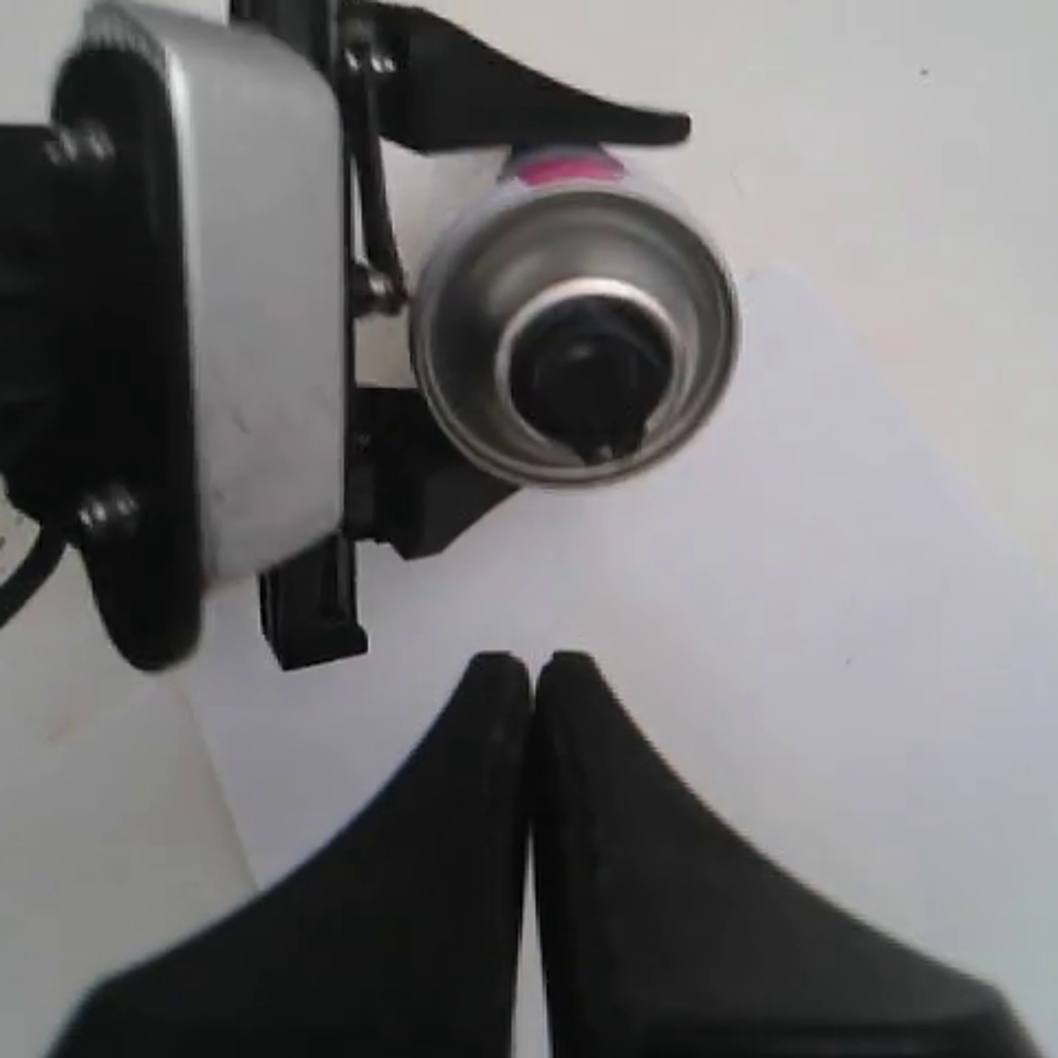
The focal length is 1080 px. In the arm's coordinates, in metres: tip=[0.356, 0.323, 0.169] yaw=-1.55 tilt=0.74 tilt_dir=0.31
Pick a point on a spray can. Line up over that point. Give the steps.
Spray can: at (574, 314)
Going straight down, the gripper lands at: (676, 841)
Gap right in the image ~ -0.001 m
Gap up in the image ~ 0.080 m
Image right, in the arm's axes = (cos(yaw), sin(yaw)) = (cos(-1.55), sin(-1.55)) = (0.021, -1.000)
Image up, in the arm's axes = (-sin(yaw), cos(yaw)) = (1.000, 0.021)
Move = gap right * image right + gap up * image up = -0.001 * (0.021, -1.000) + 0.080 * (1.000, 0.021) = (0.080, 0.003) m
Goal = tip + move = (0.356, 0.323) + (0.080, 0.003) = (0.436, 0.326) m
Distance to move = sqrt(0.080**2 + 0.003**2) = 0.080 m
Already lined up (within 0.02 m)? 0.080 >= 0.02, so no
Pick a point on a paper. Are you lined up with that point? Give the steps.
Paper: at (810, 618)
Going straight down, the gripper lands at: (676, 841)
Gap right in the image ~ 0.038 m
Gap up in the image ~ 0.058 m
Image right, in the arm's axes = (cos(yaw), sin(yaw)) = (cos(-1.55), sin(-1.55)) = (0.021, -1.000)
Image up, in the arm's axes = (-sin(yaw), cos(yaw)) = (1.000, 0.021)
Move = gap right * image right + gap up * image up = 0.038 * (0.021, -1.000) + 0.058 * (1.000, 0.021) = (0.059, -0.037) m
Goal = tip + move = (0.356, 0.323) + (0.059, -0.037) = (0.415, 0.286) m
Distance to move = sqrt(0.059**2 + (-0.037)**2) = 0.070 m
Lined up (within 0.02 m)? 0.070 >= 0.02, so no
